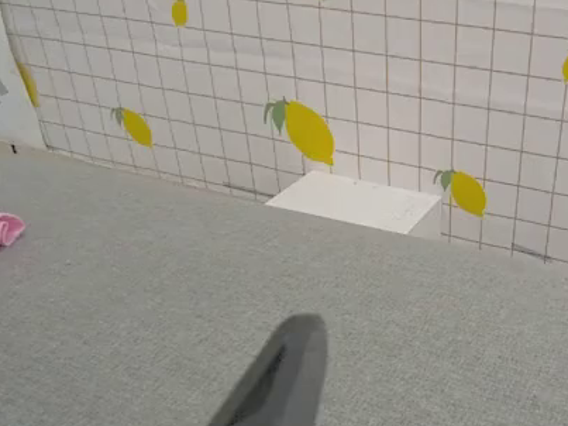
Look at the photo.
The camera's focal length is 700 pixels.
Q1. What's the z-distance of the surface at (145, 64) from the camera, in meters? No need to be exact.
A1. about 1.19 meters

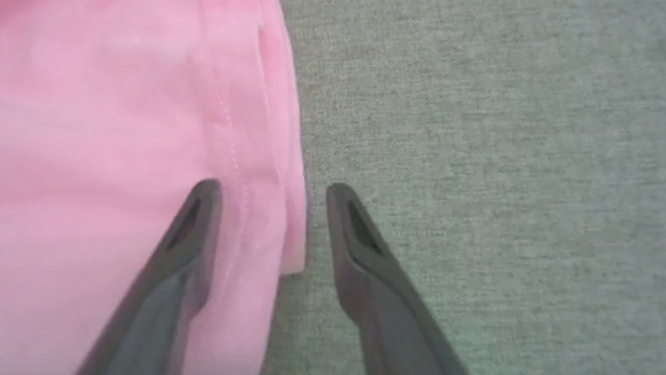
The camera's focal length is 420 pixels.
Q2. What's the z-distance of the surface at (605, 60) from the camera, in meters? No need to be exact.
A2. about 0.13 meters

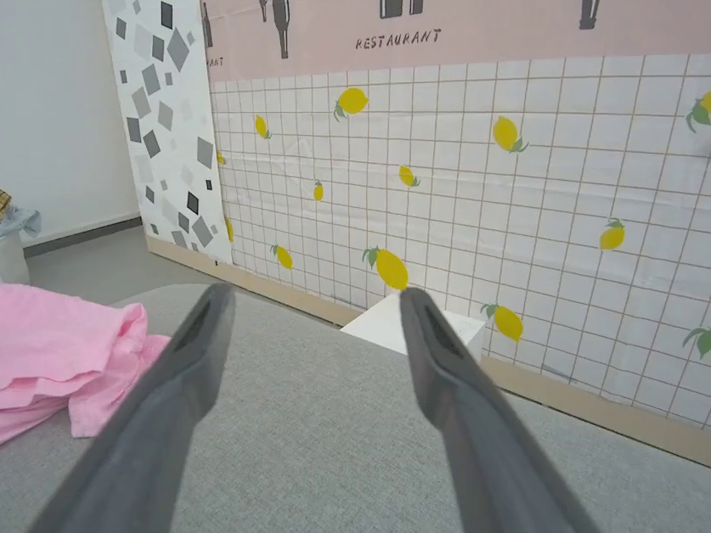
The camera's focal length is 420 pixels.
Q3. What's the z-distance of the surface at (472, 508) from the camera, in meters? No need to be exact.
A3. about 0.07 meters

